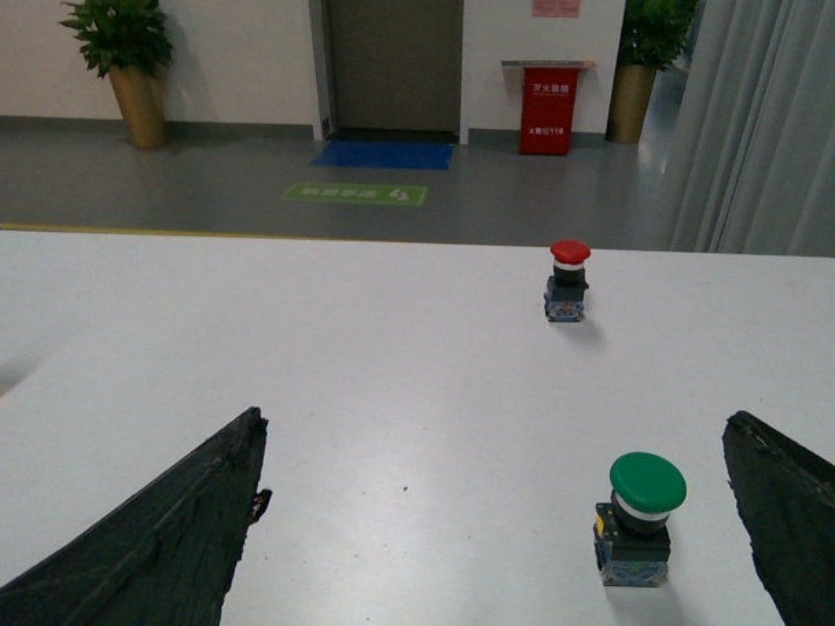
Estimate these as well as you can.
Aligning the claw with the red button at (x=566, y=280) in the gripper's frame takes 10.9 cm right and 17.1 cm down.
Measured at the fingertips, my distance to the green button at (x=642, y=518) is 20.6 cm.
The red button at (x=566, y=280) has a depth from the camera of 51.6 cm.
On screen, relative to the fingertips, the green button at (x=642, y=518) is lower.
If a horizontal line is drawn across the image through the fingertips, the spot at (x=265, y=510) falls below it.
